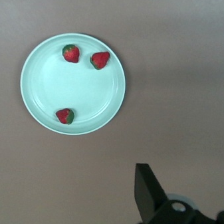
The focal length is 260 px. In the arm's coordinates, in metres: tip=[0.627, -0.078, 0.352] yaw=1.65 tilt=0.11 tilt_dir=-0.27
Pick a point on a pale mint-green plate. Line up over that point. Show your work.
Pale mint-green plate: at (60, 84)
Spot straight below the gripper: (77, 78)
Error right in the image ~ -0.033 m
Error up in the image ~ -0.010 m
Image right, in the arm's axes = (cos(yaw), sin(yaw)) = (cos(1.65), sin(1.65)) = (-0.079, 0.997)
Image up, in the arm's axes = (-sin(yaw), cos(yaw)) = (-0.997, -0.079)
Move = error right * image right + error up * image up = -0.033 * (-0.079, 0.997) + (-0.010) * (-0.997, -0.079) = (0.013, -0.032) m
Goal = tip + move = (0.627, -0.078) + (0.013, -0.032) = (0.640, -0.110) m
Distance to move = sqrt(0.013**2 + (-0.032)**2) = 0.035 m
Lined up already (within 0.02 m)? 0.035 >= 0.02, so no
